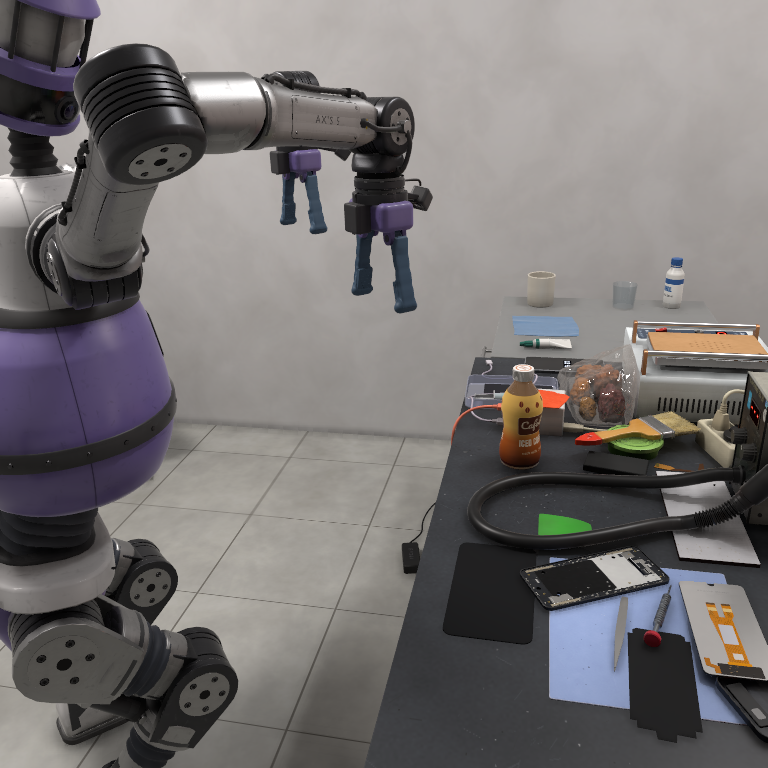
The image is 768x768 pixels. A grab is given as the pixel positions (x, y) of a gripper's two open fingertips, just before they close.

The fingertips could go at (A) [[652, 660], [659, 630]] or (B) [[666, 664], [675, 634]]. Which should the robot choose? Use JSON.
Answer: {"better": "A", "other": "misses"}

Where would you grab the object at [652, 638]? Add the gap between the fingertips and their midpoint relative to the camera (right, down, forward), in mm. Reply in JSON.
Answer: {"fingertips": [[635, 636], [668, 650]], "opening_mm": 34, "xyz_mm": [276, 268, 750]}

